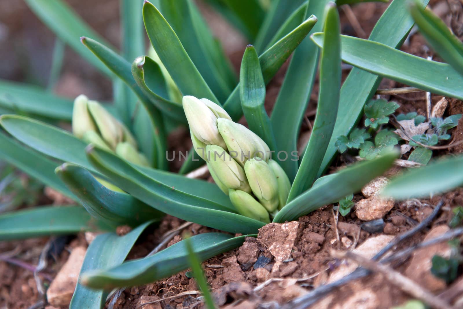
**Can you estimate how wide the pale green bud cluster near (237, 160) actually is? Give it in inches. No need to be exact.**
1 in

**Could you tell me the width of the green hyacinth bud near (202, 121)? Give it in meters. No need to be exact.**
0.01 m

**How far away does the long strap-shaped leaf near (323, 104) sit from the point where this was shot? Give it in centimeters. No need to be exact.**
17 cm

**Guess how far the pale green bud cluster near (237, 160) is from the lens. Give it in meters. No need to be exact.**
0.19 m

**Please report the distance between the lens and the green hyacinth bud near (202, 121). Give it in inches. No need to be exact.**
7 in

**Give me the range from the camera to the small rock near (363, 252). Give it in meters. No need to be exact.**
0.18 m

